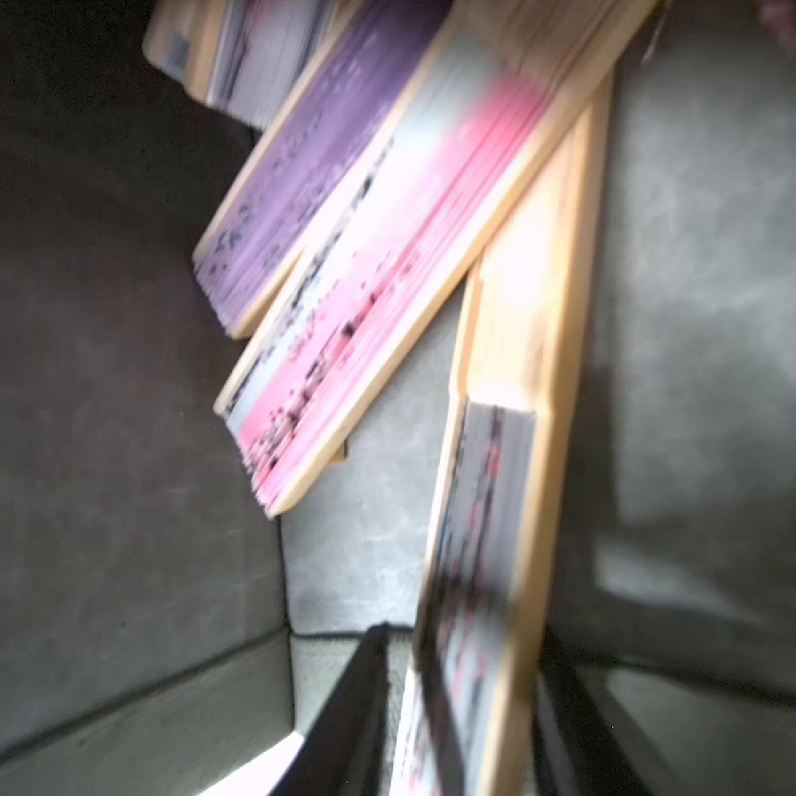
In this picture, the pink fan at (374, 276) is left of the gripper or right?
left
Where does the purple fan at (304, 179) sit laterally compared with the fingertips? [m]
0.04 to the left
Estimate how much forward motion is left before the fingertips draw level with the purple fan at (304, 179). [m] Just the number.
0.06
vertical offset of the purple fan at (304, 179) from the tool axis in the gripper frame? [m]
0.08 up
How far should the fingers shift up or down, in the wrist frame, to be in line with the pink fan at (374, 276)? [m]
0.07 up
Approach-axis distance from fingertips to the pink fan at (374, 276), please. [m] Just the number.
0.04
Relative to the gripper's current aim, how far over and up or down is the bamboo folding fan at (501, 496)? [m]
0.01 to the right, 0.03 up
